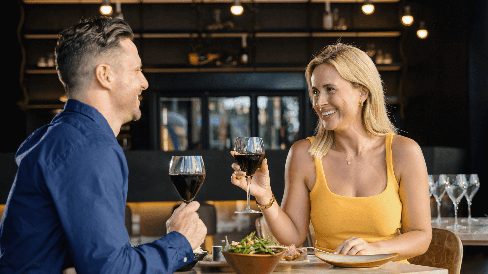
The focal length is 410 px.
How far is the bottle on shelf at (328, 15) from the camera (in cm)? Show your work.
Endpoints: (328, 1), (328, 29)
Physical span ≈ 38.3 cm
Span in the image = 29 − 1 = 28 px
Depth = focal length × physical span ÷ span in the image = 410 × 38.3 ÷ 28 = 560.8 cm
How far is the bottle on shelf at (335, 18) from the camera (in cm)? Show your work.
Endpoints: (335, 7), (335, 29)
Physical span ≈ 30.3 cm
Span in the image = 29 − 7 = 22 px
Depth = focal length × physical span ÷ span in the image = 410 × 30.3 ÷ 22 = 564.7 cm
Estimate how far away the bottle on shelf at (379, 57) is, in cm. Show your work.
Endpoints: (379, 49), (379, 64)
Physical span ≈ 20.9 cm
Span in the image = 64 − 49 = 15 px
Depth = focal length × physical span ÷ span in the image = 410 × 20.9 ÷ 15 = 571.3 cm
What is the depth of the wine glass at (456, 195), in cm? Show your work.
Endpoints: (456, 174), (456, 230)
Physical span ≈ 31.7 cm
Span in the image = 230 − 174 = 56 px
Depth = focal length × physical span ÷ span in the image = 410 × 31.7 ÷ 56 = 232.1 cm
